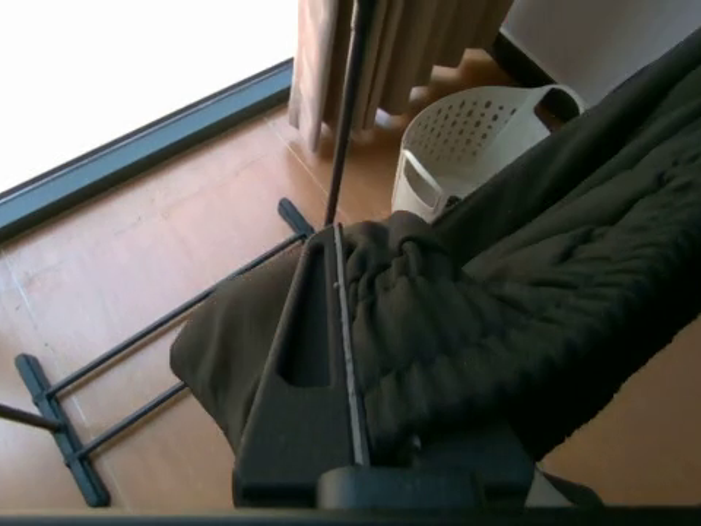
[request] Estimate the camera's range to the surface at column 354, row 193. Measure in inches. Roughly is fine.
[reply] About 56 inches
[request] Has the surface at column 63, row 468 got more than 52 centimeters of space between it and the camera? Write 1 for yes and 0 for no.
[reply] 1
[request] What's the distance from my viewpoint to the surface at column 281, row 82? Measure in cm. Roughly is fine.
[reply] About 152 centimeters
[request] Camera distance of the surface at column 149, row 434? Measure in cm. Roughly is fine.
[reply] About 105 centimeters
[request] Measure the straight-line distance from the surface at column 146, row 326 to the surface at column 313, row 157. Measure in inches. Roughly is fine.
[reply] About 27 inches
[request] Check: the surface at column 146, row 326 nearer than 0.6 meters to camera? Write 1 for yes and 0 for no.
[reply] 0
